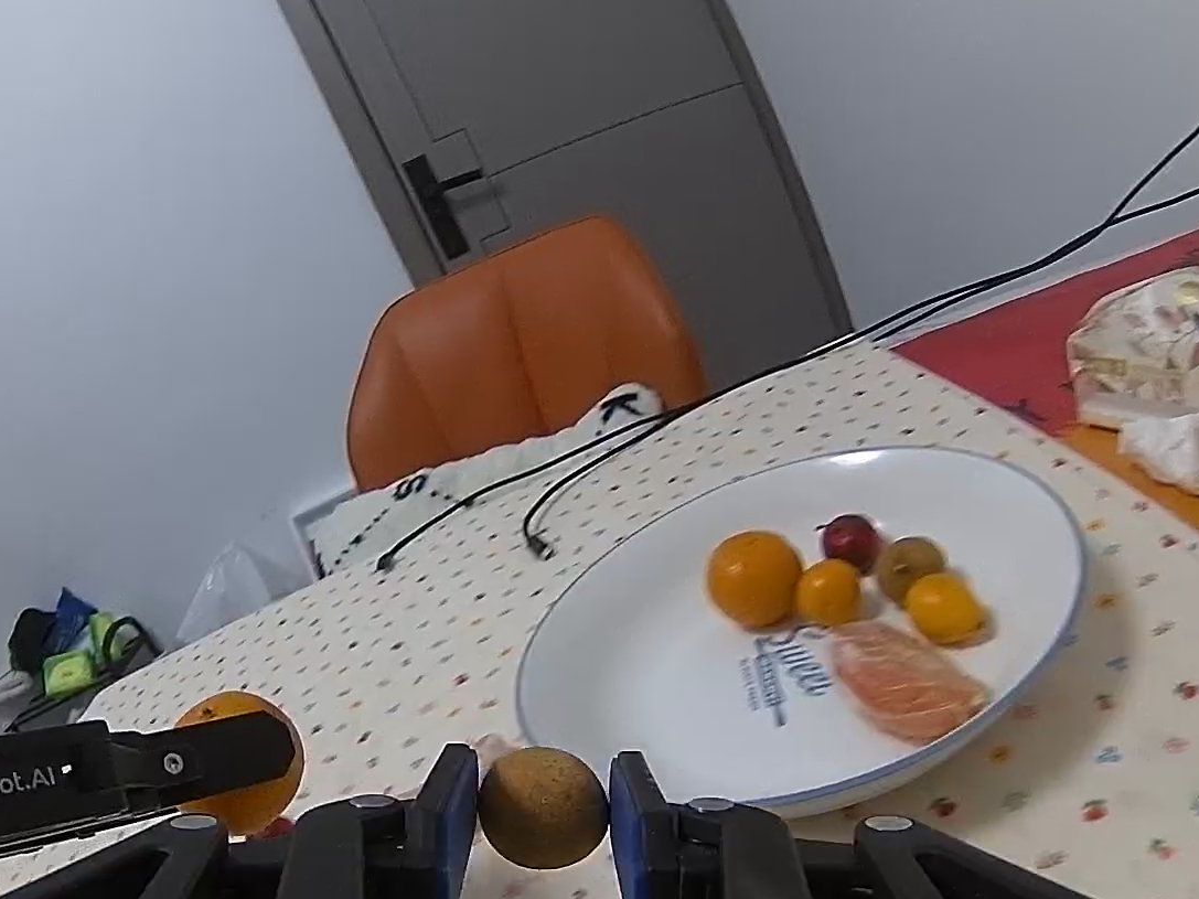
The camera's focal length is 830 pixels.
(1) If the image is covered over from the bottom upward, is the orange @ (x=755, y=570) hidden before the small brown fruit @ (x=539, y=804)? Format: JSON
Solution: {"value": "no"}
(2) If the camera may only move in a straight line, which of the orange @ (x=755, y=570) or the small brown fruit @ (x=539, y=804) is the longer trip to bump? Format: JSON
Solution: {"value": "the orange"}
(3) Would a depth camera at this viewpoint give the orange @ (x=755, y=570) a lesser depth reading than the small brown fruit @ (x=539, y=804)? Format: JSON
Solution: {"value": "no"}
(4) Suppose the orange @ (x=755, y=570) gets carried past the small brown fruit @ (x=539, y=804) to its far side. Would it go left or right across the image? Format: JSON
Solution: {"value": "left"}
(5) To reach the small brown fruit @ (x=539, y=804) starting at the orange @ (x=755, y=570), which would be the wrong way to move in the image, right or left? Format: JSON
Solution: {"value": "right"}
